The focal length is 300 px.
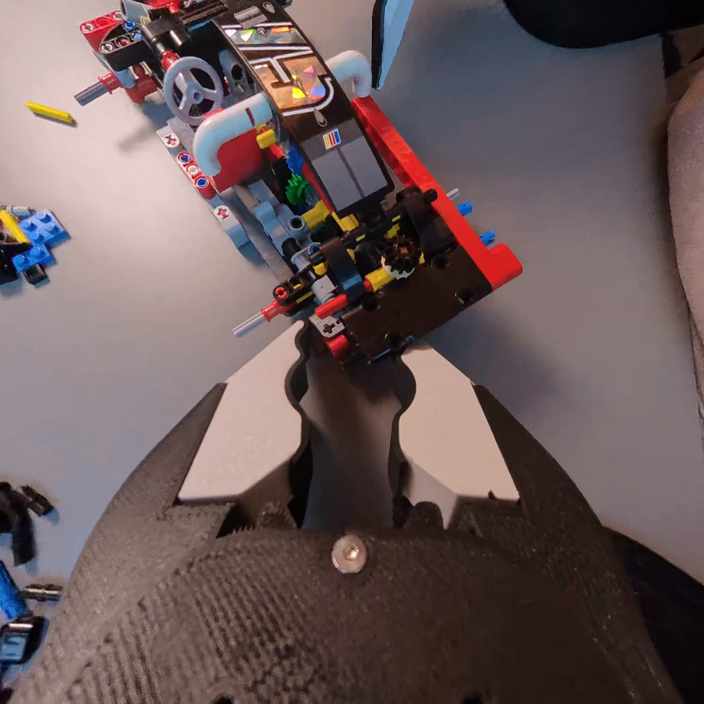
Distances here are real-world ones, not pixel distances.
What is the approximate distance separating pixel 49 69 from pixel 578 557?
319mm

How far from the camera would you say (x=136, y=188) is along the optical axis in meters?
0.163

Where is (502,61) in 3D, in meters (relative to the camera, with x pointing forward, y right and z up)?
(0.197, 0.100, 0.194)

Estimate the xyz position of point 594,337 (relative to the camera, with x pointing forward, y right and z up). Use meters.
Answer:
(0.166, 0.136, 0.008)

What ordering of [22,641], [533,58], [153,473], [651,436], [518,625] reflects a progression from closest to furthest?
[518,625]
[153,473]
[22,641]
[651,436]
[533,58]

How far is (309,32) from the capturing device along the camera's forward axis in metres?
0.190

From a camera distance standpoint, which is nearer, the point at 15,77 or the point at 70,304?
the point at 70,304

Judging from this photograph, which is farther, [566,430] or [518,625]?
[566,430]

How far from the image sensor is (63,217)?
15.7 centimetres

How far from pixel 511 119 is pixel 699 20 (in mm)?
171

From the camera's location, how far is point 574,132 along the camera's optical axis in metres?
0.191

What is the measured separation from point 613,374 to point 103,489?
0.863 ft

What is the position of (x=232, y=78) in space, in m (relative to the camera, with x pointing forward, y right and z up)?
(0.122, -0.049, 0.113)

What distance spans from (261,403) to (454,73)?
0.242 meters

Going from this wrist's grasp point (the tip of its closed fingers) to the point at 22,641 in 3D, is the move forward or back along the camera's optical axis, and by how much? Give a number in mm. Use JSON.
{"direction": "back", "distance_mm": 37}

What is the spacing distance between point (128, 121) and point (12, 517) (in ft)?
0.682

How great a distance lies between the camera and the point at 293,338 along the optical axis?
116 mm

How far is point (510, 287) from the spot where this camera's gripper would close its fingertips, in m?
0.094

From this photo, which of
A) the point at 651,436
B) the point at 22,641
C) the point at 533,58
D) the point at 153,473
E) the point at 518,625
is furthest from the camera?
the point at 533,58

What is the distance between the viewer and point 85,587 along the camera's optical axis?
49 millimetres

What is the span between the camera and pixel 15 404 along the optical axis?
138 millimetres

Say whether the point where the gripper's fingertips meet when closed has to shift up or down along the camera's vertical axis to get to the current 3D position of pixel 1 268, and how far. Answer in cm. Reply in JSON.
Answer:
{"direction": "up", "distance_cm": 2.6}

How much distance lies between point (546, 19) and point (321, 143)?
0.728ft

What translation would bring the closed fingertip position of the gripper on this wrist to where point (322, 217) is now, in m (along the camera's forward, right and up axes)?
(-0.021, -0.013, 0.046)

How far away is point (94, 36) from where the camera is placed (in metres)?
0.149

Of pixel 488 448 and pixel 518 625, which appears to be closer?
pixel 518 625

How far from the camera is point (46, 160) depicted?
162mm
